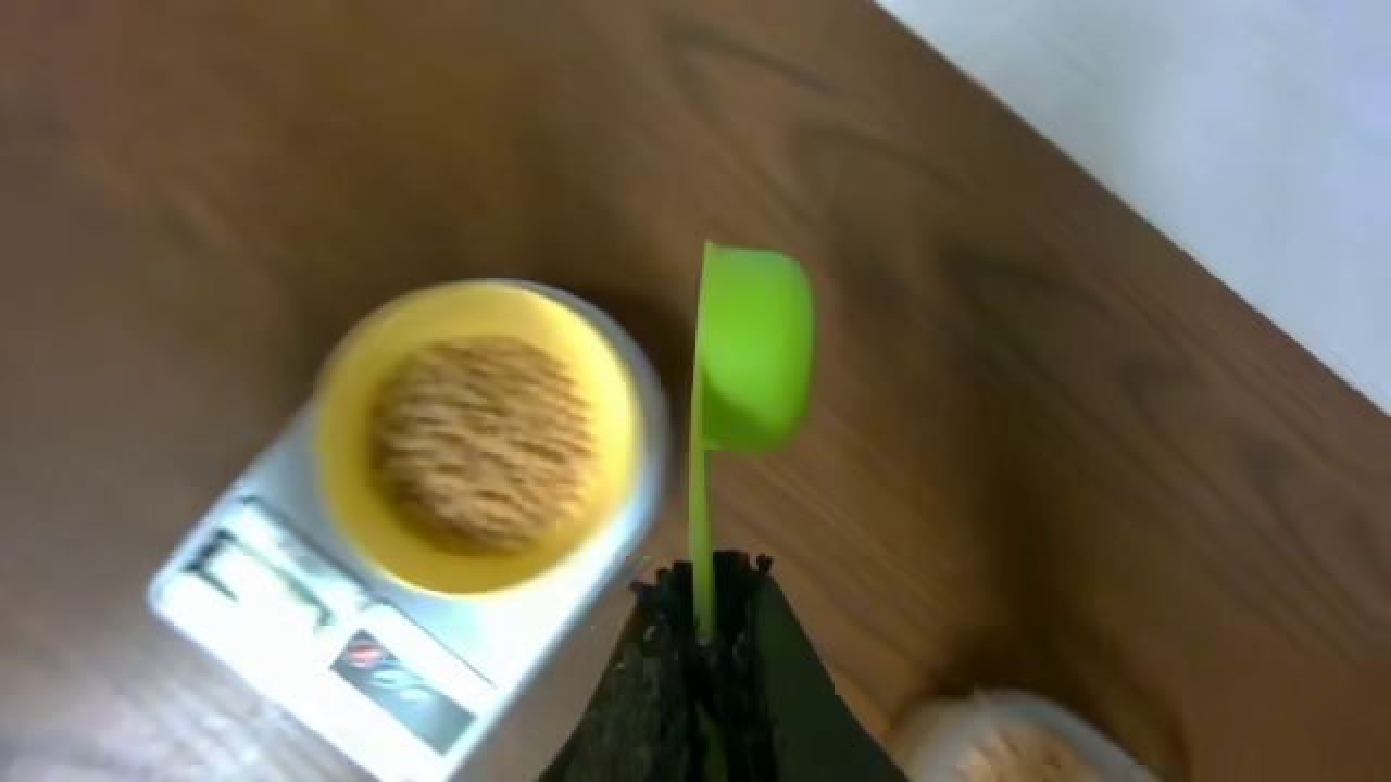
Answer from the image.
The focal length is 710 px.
nearer the camera, the green scoop or the yellow bowl = The green scoop.
the yellow bowl est. width = 12.2 cm.
measured distance the green scoop near (748, 346) to the yellow bowl near (344, 413) = 20.6 cm.
